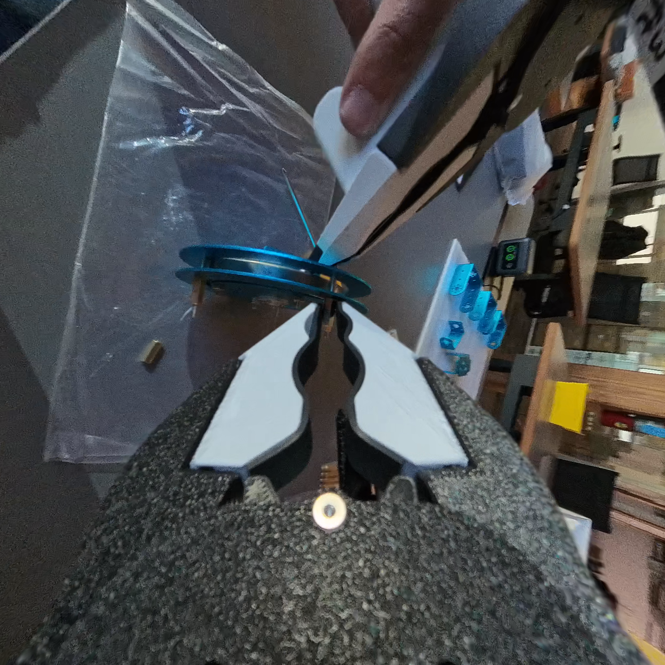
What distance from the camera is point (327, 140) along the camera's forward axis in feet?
0.419

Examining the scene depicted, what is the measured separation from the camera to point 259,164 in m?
0.232

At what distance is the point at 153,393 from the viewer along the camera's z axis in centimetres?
19.4

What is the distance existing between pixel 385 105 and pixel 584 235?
6.035 feet

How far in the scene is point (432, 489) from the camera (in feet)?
0.192

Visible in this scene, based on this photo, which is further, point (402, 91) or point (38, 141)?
point (38, 141)

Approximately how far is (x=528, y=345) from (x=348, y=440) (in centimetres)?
469.3

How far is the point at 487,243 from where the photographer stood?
1.894ft

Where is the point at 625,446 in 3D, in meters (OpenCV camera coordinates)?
(3.440, 1.339, 3.273)

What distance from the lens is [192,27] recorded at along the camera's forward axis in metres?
0.192

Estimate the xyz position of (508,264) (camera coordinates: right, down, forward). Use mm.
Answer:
(378, -145, 599)

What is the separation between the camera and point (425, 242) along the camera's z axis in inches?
16.37

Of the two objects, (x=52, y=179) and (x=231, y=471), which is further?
(x=52, y=179)

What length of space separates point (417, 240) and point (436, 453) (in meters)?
0.384

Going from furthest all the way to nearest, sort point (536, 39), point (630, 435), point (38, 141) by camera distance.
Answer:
point (630, 435) > point (38, 141) > point (536, 39)

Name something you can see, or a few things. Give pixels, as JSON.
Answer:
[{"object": "clear plastic bag", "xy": [151, 223]}]

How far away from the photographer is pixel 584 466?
1.650 metres

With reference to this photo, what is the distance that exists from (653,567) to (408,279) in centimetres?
773.3
